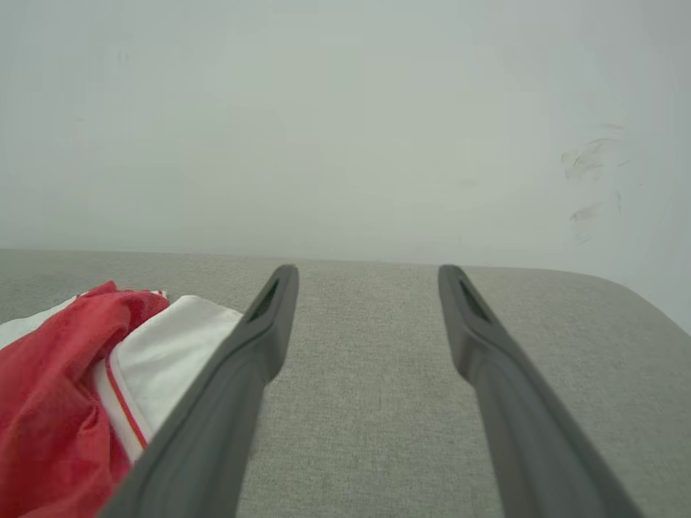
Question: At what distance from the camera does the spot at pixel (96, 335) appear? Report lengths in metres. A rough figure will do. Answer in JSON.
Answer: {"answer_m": 0.23}

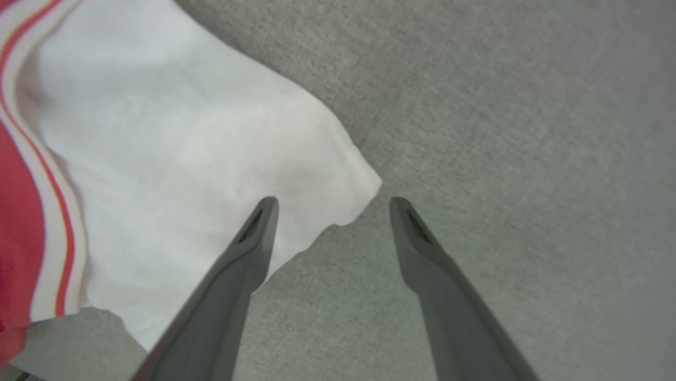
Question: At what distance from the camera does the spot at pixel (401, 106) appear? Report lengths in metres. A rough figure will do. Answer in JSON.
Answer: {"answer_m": 0.11}

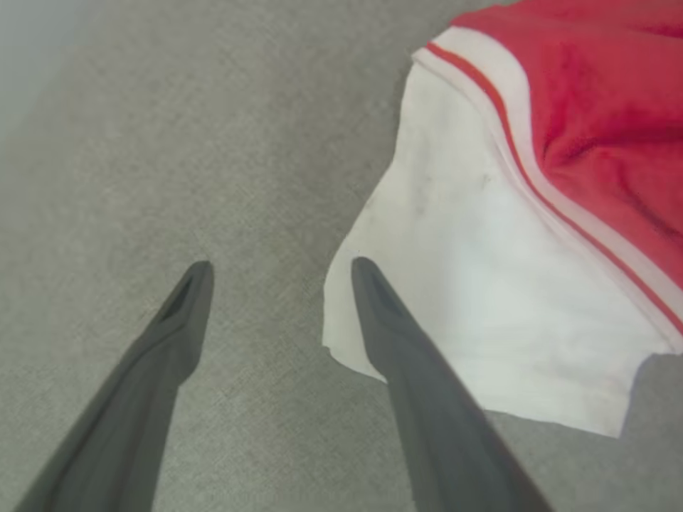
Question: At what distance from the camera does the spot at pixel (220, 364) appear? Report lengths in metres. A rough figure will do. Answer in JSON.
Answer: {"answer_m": 0.16}

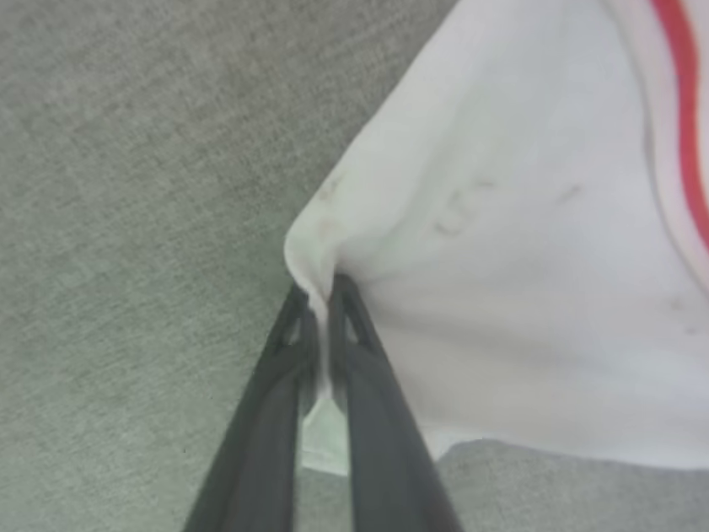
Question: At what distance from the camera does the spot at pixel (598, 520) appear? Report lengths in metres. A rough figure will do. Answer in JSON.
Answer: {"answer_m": 0.13}

